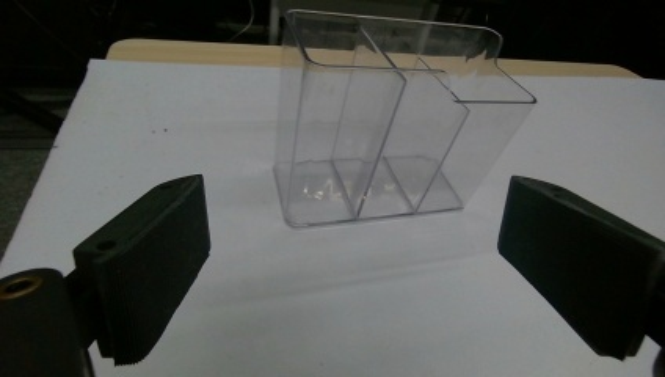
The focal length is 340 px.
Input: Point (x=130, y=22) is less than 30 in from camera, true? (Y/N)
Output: N
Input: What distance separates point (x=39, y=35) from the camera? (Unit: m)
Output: 1.050 m
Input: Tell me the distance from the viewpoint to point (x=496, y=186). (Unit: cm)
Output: 26.5 cm
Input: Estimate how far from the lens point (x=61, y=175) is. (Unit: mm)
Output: 201 mm
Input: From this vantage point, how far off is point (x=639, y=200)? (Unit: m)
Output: 0.283 m
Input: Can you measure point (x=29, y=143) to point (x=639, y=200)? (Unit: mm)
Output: 1386 mm
